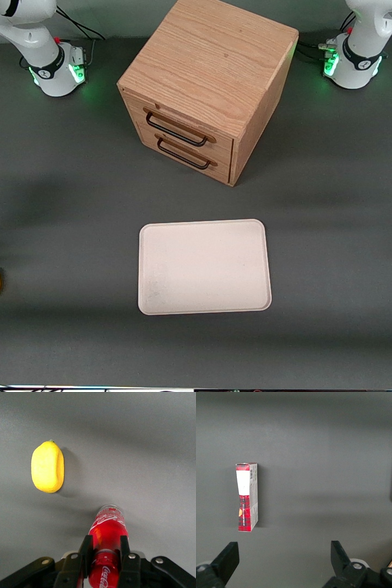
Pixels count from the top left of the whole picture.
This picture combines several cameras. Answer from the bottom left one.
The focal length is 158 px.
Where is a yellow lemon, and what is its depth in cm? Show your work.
Location: (47, 466)
Opposite edges: (47, 441), (47, 493)
Span in the image = 493 − 441 = 52 px
Physical span ≈ 8.4 cm
Depth = focal length × physical span / span in the image = 158 × 8.4 / 52 = 25.5 cm
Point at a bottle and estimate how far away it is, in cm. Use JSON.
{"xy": [109, 529], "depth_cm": 17.0}
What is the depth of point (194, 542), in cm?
31.8
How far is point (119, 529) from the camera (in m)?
0.176
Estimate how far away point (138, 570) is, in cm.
8.9
